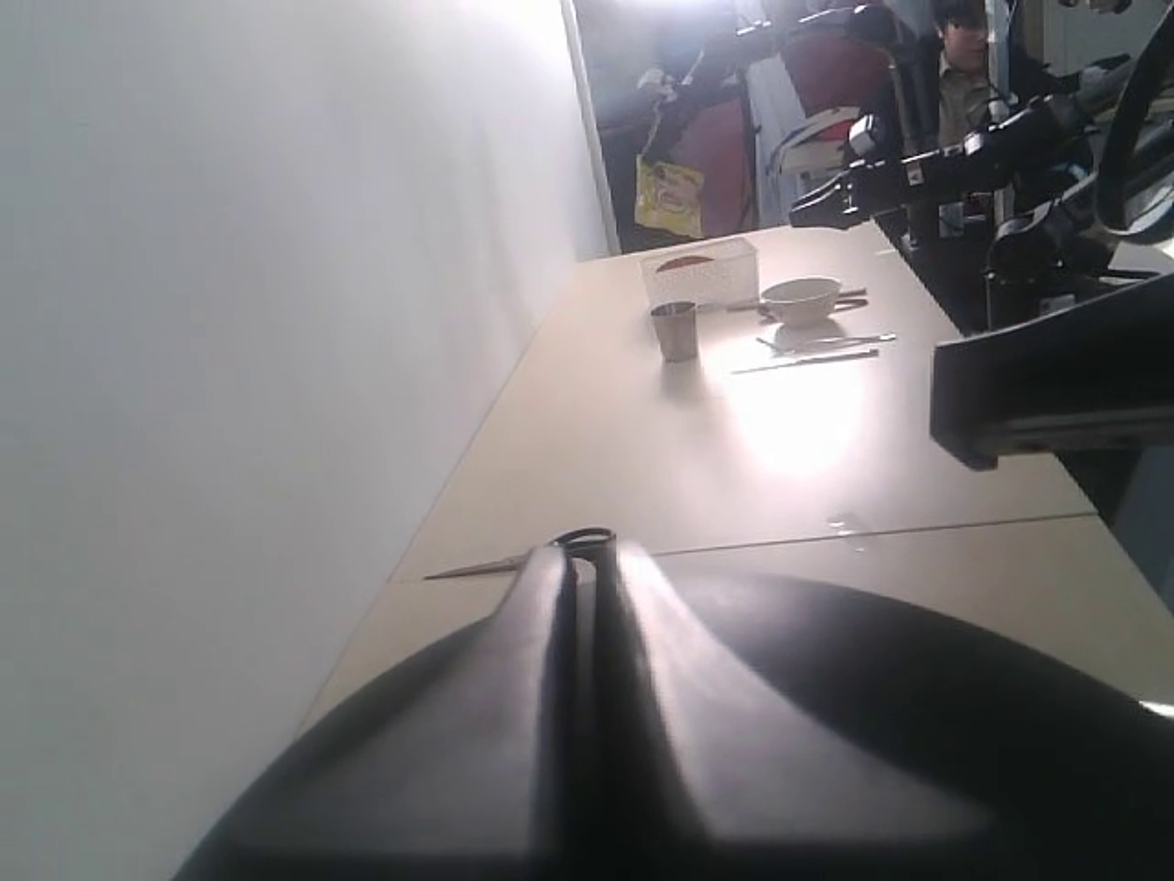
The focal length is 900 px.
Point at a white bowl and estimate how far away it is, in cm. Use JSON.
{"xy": [800, 301], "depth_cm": 130.2}
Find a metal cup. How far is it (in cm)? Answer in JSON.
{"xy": [674, 320], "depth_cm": 127.7}
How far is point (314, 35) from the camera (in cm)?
80.8
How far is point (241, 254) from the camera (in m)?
0.668
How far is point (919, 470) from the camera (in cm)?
86.6
